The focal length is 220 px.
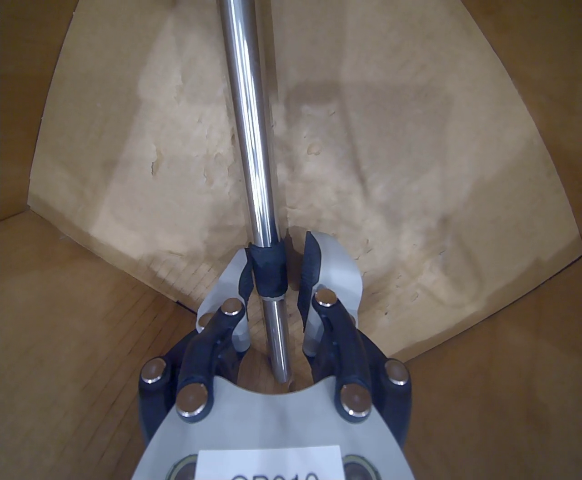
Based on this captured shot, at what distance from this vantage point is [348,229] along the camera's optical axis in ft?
0.412

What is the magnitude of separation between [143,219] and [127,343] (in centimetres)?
7.1

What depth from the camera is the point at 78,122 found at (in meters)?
0.103

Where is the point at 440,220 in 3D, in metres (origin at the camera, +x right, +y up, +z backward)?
(0.086, 0.009, -0.120)

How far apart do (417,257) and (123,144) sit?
174mm

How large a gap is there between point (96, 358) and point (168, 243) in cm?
6.8

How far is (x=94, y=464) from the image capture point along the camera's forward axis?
8.1cm

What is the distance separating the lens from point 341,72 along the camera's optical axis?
3.53 inches

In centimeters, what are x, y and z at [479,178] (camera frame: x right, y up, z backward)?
(9.8, 3.0, -10.8)

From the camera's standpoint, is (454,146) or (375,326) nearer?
(454,146)

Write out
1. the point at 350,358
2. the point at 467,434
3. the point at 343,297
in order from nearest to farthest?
the point at 350,358 → the point at 343,297 → the point at 467,434

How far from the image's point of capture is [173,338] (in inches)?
5.60

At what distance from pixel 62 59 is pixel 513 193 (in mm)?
233

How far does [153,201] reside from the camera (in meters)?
0.122

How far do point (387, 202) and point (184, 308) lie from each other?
0.152 meters

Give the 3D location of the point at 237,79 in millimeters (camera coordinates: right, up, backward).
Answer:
(-17, 56, -76)

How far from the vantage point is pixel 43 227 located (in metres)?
0.125

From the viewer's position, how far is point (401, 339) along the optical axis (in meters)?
0.169

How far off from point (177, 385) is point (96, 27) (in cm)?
14.6

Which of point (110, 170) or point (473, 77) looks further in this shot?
point (110, 170)

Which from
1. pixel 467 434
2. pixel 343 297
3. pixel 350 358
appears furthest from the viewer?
pixel 467 434

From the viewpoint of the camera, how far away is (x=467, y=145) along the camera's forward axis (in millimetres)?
101

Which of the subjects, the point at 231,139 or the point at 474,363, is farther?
the point at 474,363
